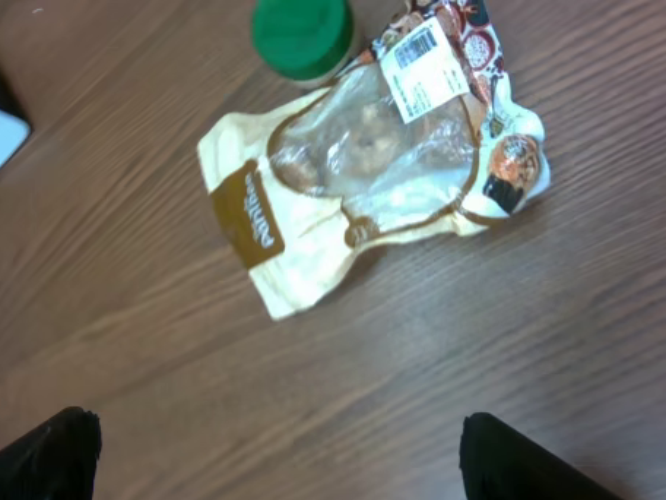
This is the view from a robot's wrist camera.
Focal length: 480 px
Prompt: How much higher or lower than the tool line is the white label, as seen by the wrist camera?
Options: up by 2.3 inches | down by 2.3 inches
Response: up by 2.3 inches

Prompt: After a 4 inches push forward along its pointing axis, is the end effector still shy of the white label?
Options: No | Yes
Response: Yes

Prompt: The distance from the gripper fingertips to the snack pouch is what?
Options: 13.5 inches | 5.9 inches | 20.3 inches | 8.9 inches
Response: 8.9 inches

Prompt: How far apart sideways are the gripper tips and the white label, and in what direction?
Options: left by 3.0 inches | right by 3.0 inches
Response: right by 3.0 inches

